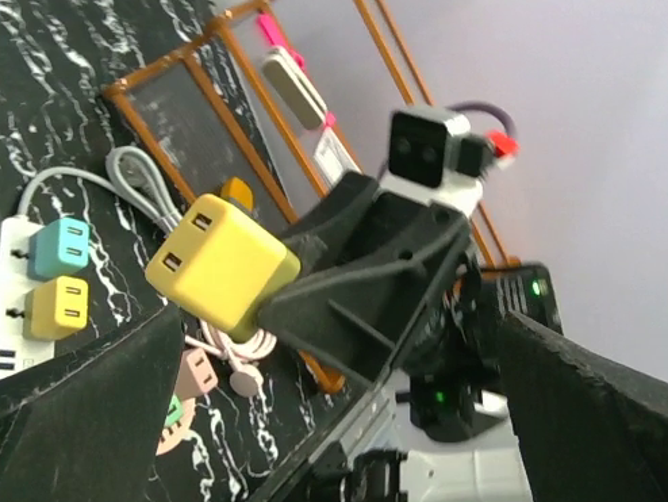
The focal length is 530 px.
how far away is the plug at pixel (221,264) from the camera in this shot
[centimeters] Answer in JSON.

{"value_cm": 18.9}

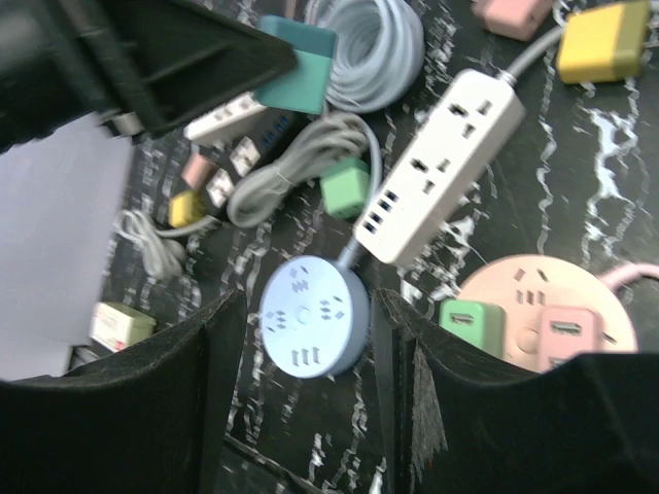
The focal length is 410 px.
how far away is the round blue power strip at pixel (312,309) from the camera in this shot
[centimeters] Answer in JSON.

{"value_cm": 35.8}

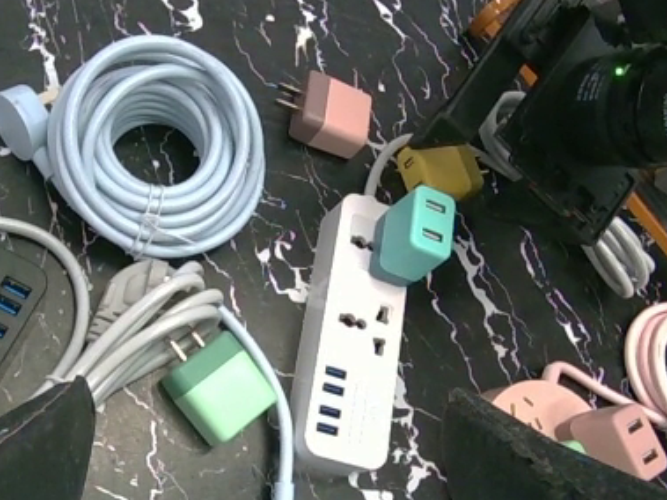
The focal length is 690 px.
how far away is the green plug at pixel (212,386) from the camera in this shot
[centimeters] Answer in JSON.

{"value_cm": 33.6}

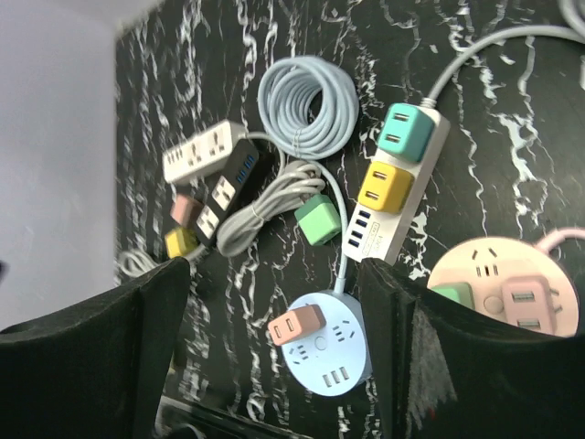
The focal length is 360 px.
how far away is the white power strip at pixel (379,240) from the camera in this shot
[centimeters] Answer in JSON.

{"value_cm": 34.6}

